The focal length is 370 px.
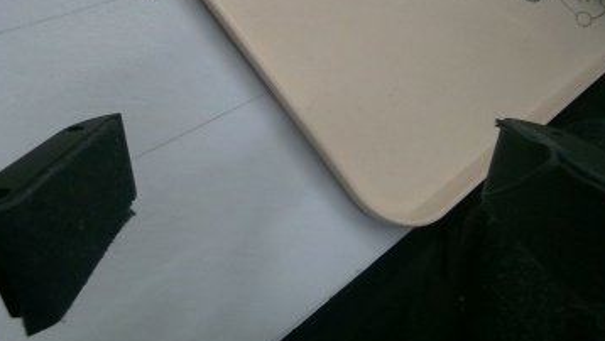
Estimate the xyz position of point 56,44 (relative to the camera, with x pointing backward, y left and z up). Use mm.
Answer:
(-180, 127, 65)

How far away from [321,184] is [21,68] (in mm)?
160

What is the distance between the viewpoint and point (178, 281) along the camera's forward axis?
0.514 ft

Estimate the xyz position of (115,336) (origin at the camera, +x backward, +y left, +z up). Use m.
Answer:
(-0.142, 0.074, -0.066)

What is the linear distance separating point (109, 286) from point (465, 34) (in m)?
0.28

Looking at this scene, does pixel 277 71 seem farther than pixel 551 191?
Yes

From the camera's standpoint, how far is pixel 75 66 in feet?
0.59

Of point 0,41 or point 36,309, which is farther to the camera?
point 0,41

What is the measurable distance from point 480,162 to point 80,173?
214mm

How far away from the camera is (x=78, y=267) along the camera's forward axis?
70mm

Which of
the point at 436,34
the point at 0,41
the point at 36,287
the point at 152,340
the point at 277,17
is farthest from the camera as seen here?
the point at 436,34

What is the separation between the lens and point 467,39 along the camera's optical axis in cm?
26.8

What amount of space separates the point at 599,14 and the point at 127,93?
0.39 metres

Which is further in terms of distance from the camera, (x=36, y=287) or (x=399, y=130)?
(x=399, y=130)

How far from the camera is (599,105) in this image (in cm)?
29.1

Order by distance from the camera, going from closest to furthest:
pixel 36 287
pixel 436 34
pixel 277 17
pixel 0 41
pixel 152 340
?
pixel 36 287, pixel 152 340, pixel 0 41, pixel 277 17, pixel 436 34

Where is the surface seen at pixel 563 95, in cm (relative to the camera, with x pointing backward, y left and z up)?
(-27.2, -18.8, 5.4)

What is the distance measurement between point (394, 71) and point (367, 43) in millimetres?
26

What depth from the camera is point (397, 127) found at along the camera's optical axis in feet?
0.72

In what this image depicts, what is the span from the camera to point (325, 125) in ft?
0.67

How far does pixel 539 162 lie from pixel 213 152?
0.14 m

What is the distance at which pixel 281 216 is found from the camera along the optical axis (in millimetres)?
181

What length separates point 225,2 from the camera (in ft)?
0.72
